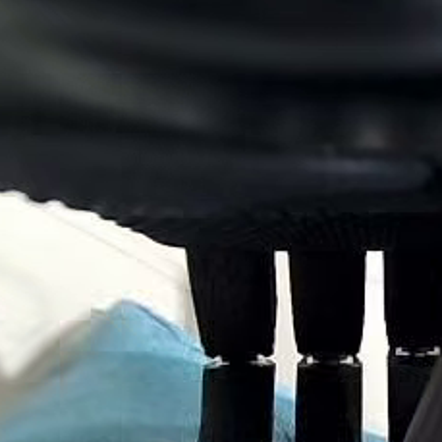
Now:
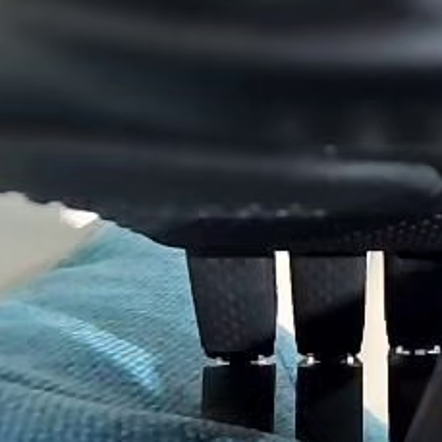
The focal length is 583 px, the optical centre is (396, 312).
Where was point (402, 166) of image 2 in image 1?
on the gripper
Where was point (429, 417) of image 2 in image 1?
on the gripper
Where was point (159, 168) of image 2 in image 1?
on the gripper
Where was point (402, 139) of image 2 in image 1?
on the gripper
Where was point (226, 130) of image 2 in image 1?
on the gripper
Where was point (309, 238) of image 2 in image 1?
on the gripper
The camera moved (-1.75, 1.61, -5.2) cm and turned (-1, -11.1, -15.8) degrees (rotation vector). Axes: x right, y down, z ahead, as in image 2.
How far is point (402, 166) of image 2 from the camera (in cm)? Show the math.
Match in image 1: it moves with the camera, so can't triangulate
Depth ≈ 6.3 cm
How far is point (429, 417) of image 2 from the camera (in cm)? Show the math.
Match in image 1: it moves with the camera, so can't triangulate
Depth ≈ 7.9 cm
